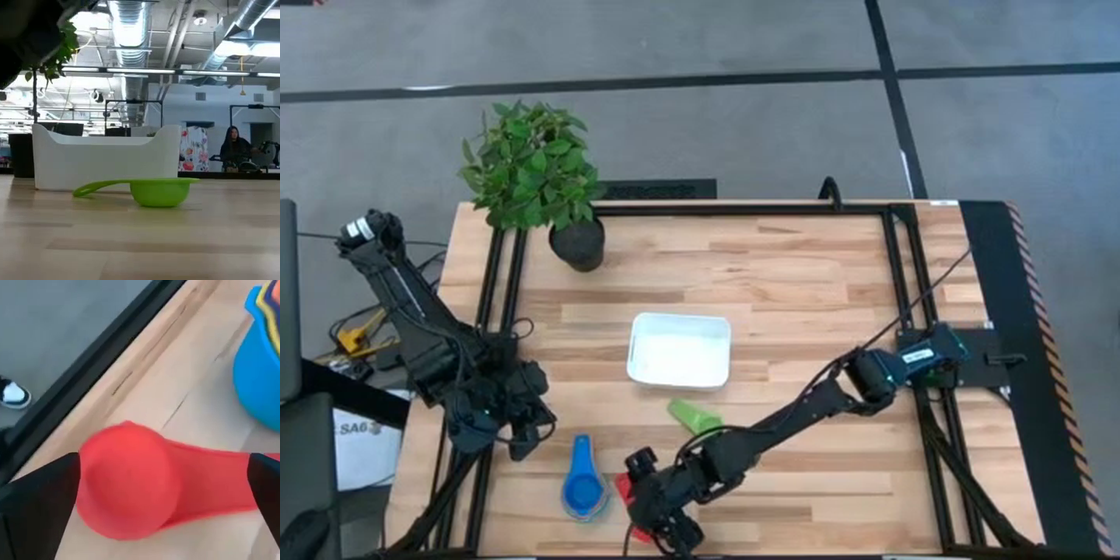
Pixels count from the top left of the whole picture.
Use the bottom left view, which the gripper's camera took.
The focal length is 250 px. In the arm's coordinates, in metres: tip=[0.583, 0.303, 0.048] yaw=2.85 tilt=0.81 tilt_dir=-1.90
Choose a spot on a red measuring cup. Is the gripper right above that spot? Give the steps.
Red measuring cup: pixel (147, 486)
Where the gripper would land: (167, 465)
Offset right in the picture: about -0.008 m
Offset up in the picture: about -0.009 m
Picture right, in the arm's axes = (cos(yaw), sin(yaw)) = (cos(2.85), sin(2.85)) = (-0.958, 0.287)
Picture up, in the arm's axes = (-sin(yaw), cos(yaw)) = (-0.287, -0.958)
Move = offset right * picture right + offset up * picture up = -0.008 * (-0.958, 0.287) + (-0.009) * (-0.287, -0.958) = (0.010, 0.006) m
New position = tip + move = (0.583, 0.303) + (0.010, 0.006) = (0.593, 0.309) m
Length of the move = sqrt(0.010^2 + 0.006^2) = 0.012 m
Lined up (within 0.02 m)? 0.012 < 0.02, so yes
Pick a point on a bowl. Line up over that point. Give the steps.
Bowl: pixel (123, 477)
Where the gripper would land: (167, 465)
Offset right in the picture: about -0.018 m
Offset up in the picture: about -0.005 m
Picture right, in the arm's axes = (cos(yaw), sin(yaw)) = (cos(2.85), sin(2.85)) = (-0.958, 0.287)
Picture up, in the arm's axes = (-sin(yaw), cos(yaw)) = (-0.287, -0.958)
Move = offset right * picture right + offset up * picture up = -0.018 * (-0.958, 0.287) + (-0.005) * (-0.287, -0.958) = (0.019, 0.000) m
New position = tip + move = (0.583, 0.303) + (0.019, 0.000) = (0.602, 0.303) m
Length of the move = sqrt(0.019^2 + 0.000^2) = 0.019 m
Lined up to begin with (within 0.02 m)? 0.019 < 0.02, so yes
